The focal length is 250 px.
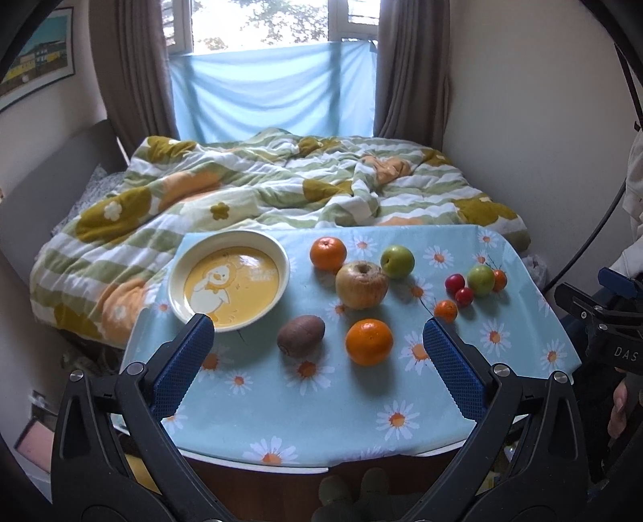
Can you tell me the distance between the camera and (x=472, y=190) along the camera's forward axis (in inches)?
33.27

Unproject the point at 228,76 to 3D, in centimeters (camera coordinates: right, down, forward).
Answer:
(-56.1, -104.7, 118.9)

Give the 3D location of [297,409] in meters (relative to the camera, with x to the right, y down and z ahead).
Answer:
(-0.026, 0.194, 0.246)

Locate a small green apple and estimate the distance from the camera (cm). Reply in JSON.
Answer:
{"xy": [397, 261], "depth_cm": 36.2}

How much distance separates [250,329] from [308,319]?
8.9cm

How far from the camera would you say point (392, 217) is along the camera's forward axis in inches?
30.35

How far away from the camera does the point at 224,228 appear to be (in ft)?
2.547

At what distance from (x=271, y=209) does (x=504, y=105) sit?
3.731 feet

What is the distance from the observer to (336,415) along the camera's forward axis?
240 millimetres

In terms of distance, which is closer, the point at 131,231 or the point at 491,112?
the point at 131,231

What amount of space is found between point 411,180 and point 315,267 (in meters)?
0.767

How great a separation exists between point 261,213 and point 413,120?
3.924 feet

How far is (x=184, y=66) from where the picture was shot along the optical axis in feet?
3.496

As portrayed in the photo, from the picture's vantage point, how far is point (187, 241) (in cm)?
45.5

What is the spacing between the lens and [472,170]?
1117 mm

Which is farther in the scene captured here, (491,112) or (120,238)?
(491,112)

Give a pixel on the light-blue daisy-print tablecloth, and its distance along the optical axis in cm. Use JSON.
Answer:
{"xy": [321, 418], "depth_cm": 23.7}

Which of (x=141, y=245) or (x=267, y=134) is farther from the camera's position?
(x=267, y=134)

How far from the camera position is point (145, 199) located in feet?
2.399
